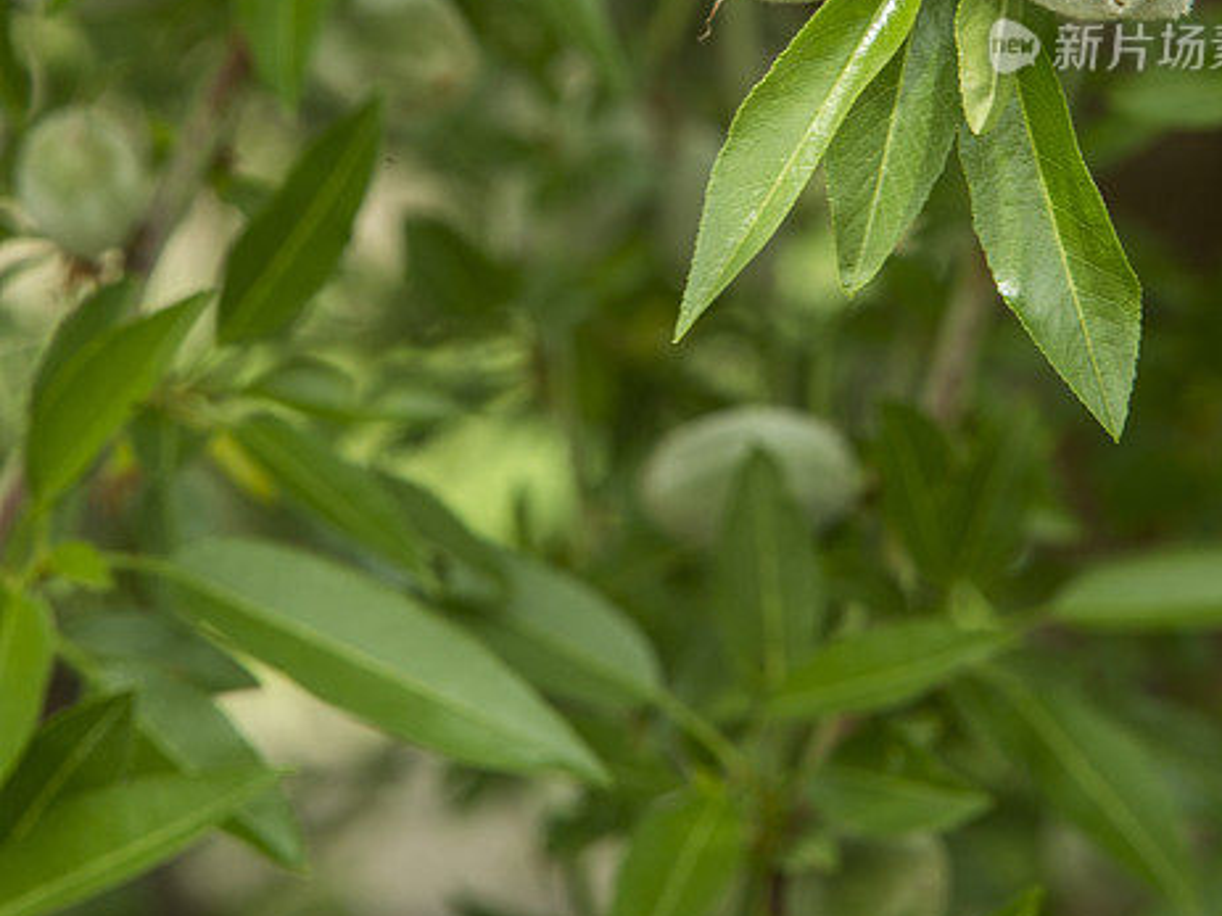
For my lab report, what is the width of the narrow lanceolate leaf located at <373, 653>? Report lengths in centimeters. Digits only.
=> 2.0
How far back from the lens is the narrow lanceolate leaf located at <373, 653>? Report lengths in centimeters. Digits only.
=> 53.2
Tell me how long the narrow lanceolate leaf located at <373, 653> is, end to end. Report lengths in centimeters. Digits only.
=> 7.1
